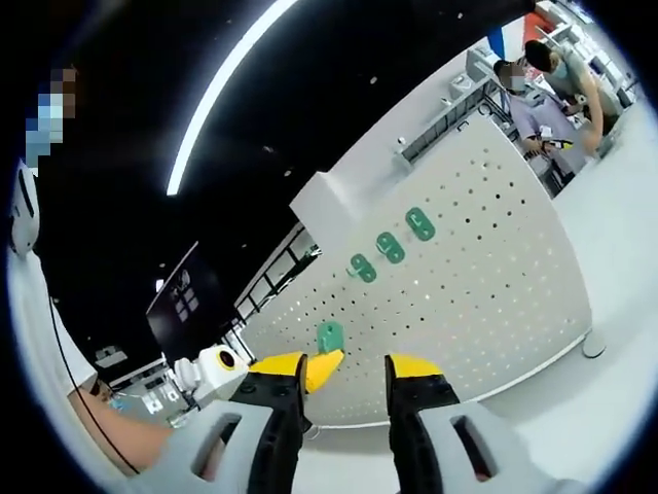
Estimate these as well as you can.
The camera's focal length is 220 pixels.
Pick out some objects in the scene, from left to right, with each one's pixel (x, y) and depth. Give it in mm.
black monitor: [190, 313]; 697 mm
green plastic hook: [330, 333]; 192 mm
green plastic hook: [362, 268]; 315 mm
green plastic hook: [387, 243]; 290 mm
green plastic hook: [415, 218]; 265 mm
white pegboard: [469, 268]; 244 mm

